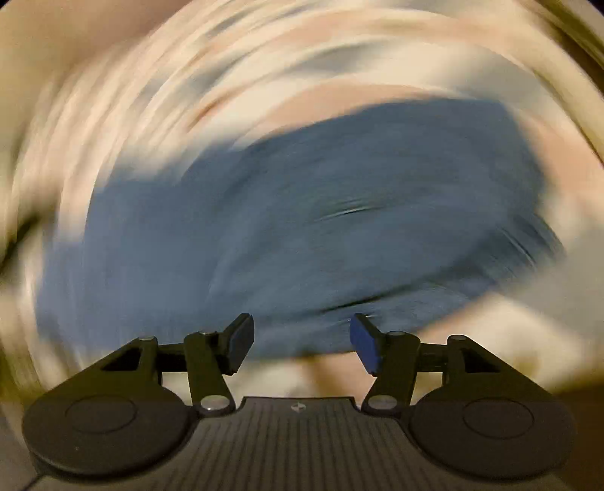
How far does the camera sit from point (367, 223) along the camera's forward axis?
0.214m

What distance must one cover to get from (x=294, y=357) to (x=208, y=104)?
16.64 inches

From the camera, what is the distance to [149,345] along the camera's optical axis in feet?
0.268

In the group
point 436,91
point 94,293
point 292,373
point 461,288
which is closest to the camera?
point 461,288

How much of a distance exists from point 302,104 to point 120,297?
0.333m

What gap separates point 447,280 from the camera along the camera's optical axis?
0.184 metres

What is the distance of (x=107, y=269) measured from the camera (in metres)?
0.336

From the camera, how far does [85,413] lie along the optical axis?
42mm

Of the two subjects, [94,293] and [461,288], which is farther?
[94,293]

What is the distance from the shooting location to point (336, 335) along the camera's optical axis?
197 mm

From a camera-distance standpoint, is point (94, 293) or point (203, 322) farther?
point (94, 293)

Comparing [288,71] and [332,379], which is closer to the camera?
[332,379]

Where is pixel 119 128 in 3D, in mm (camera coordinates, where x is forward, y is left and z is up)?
(542, 456, 326)

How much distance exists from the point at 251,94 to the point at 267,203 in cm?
21.9

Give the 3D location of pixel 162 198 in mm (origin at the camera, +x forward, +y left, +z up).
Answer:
(314, 173, 74)

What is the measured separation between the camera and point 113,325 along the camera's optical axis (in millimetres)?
296

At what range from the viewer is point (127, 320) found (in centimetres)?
28.7

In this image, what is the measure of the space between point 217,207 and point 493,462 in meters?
0.290

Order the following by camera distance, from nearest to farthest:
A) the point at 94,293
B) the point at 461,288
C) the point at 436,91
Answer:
the point at 461,288
the point at 436,91
the point at 94,293

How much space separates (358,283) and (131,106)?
2.357ft

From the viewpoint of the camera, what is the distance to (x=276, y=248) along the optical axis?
0.783 feet

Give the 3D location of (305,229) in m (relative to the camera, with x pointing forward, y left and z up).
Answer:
(0.234, -0.003, 0.024)

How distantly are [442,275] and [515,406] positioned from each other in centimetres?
15.3
